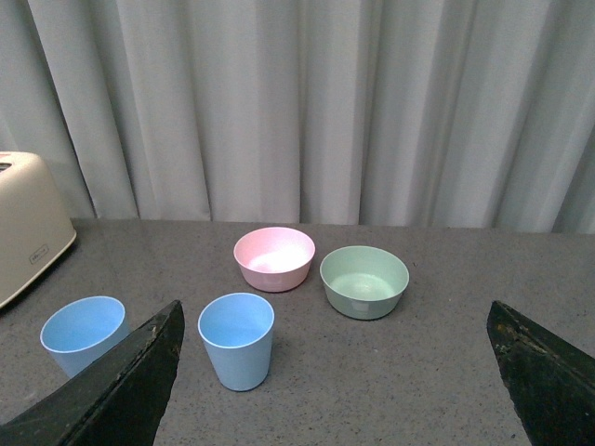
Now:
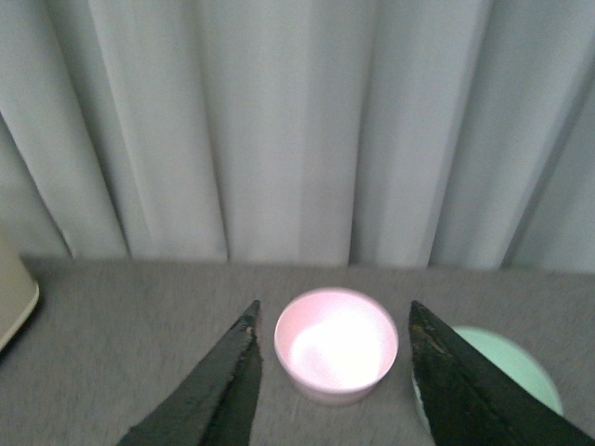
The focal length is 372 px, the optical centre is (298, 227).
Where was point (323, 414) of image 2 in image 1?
[264, 297]
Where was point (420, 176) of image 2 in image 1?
[340, 152]
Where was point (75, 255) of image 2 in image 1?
[100, 217]
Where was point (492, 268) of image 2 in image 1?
[405, 224]
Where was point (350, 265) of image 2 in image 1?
[301, 223]
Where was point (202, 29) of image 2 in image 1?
[191, 55]
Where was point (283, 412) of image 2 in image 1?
hidden
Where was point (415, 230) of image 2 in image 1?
[343, 194]
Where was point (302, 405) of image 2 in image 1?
[251, 293]
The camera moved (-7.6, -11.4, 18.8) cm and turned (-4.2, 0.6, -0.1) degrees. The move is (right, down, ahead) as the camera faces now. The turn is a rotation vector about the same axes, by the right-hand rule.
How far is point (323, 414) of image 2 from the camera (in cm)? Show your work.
Match in image 1: (264, 297)
Lens distortion: small
Corrected for the turn = (264, 297) rotated by (4.2, -0.6, 0.1) degrees = (260, 269)
Disparity in y = 269 - 414 = -145 px
Pixels from centre = 269 - 227 = 42 px
Depth = (focal length · move down - pixels from centre · move ahead) / disparity = (372 · (-11.4) - 42 · 18.8) / (-145) = (-4240.8 - 789.6) / (-145) = -5030.4 / (-145) = 34.7 cm
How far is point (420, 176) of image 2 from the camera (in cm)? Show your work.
Match in image 1: (340, 152)
Lens distortion: small
Corrected for the turn = (340, 152) rotated by (4.2, -0.6, 0.1) degrees = (337, 123)
Disparity in x = 337 - 420 = -83 px
Pixels from centre = 337 - 298 = 39 px
Depth = (focal length · move right - pixels from centre · move ahead) / disparity = (372 · (-7.6) - 39 · 18.8) / (-83) = (-2827.2 - 733.2) / (-83) = -3560.4 / (-83) = 42.9 cm
